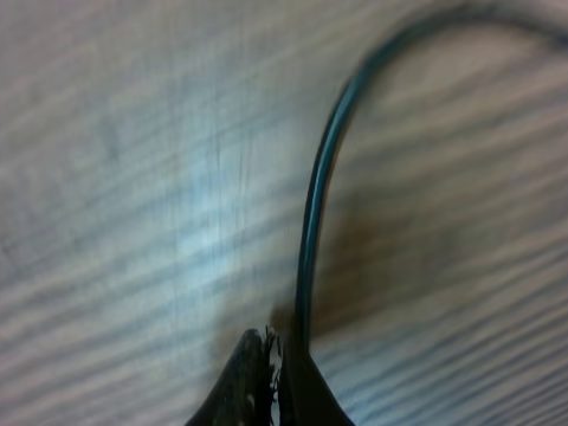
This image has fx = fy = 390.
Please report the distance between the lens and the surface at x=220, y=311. Approx. 5in
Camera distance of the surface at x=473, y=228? Approx. 4in
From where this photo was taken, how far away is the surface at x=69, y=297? Approx. 5in
